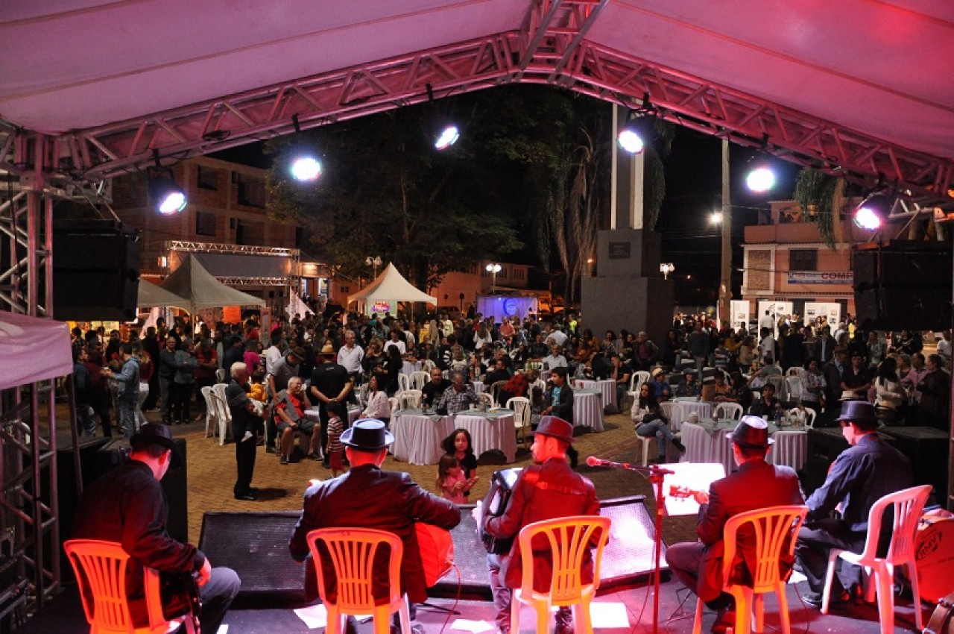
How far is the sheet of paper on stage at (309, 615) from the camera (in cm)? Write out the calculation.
Opposite edges: (294, 612), (326, 612)
True span across the line of sight ≈ 21.9 cm
Span in the image = 326 - 294 = 32 px
Focal length ≈ 740 px
Distance = focal length · true span / span in the image = 740 · 21.9 / 32 = 506.4 cm
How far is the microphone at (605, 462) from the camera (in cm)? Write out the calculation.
Opposite edges: (585, 461), (629, 466)
True span across the line of sight ≈ 25.1 cm
Span in the image = √((629 - 585)² + (466 - 461)²) = 44 px
Distance = focal length · true span / span in the image = 740 · 25.1 / 44 = 422.1 cm
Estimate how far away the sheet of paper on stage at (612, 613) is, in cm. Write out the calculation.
Opposite edges: (590, 615), (628, 615)
True span across the line of sight ≈ 26.2 cm
Span in the image = 628 - 590 = 38 px
Distance = focal length · true span / span in the image = 740 · 26.2 / 38 = 510.2 cm
